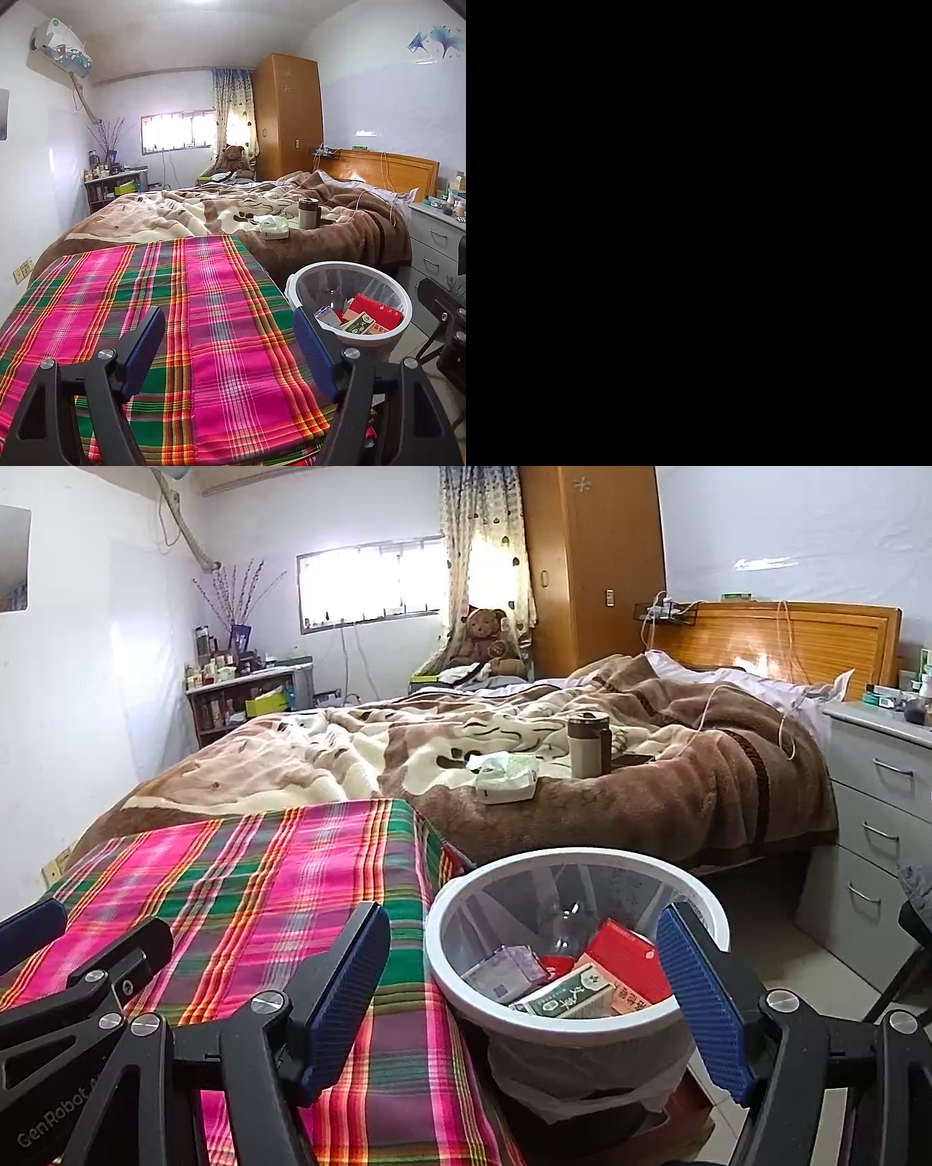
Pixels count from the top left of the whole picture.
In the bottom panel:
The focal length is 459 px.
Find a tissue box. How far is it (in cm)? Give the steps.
Position in the image: (502, 780)
Edges: (473, 781), (539, 774)
Size in pixels = √((539 - 473)² + (781 - 774)²) = 66 px
Real size ≈ 11.4 cm
Distance = focal length · real size / size in pixels = 459 · 11.4 / 66 = 79.3 cm
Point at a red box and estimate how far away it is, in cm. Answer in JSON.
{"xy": [631, 956], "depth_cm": 33.5}
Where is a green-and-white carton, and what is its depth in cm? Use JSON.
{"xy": [567, 997], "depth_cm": 29.1}
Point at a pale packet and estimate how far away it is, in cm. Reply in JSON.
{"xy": [502, 967], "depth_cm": 32.3}
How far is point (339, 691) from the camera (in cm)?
271.6
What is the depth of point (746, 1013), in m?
0.075
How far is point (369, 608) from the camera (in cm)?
263.4
